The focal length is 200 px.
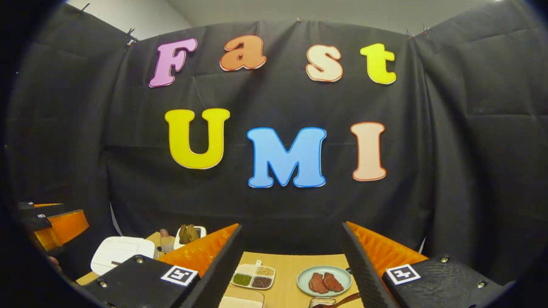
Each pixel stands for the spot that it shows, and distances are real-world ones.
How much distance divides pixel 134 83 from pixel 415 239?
70.66 inches

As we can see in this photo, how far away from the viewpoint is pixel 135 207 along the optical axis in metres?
0.90

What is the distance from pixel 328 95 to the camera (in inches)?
33.43

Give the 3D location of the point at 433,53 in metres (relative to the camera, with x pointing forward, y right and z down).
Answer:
(0.636, 0.840, -0.610)

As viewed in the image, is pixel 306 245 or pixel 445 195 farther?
pixel 306 245

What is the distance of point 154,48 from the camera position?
0.83 meters

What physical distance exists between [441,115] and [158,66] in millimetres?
1505

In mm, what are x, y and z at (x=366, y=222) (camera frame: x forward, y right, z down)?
(819, 439, 390)

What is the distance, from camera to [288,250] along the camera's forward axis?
88.2 centimetres

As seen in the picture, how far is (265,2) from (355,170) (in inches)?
94.19

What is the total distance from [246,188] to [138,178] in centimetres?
64.1

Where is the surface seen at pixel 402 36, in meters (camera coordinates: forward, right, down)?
(0.809, 0.794, -0.846)

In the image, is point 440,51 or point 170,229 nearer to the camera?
point 440,51

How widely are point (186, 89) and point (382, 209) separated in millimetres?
1191

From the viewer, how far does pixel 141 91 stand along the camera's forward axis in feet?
2.81

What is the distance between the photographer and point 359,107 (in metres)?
0.84

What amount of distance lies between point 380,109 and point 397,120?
0.11 metres

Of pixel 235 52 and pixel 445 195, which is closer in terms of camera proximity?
pixel 445 195

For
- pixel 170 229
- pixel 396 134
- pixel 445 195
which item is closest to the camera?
pixel 445 195

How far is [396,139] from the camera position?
2.633ft

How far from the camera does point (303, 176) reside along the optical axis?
34.24 inches

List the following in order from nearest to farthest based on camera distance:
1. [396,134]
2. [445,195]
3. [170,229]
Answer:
[445,195] < [396,134] < [170,229]

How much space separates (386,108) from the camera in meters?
0.82
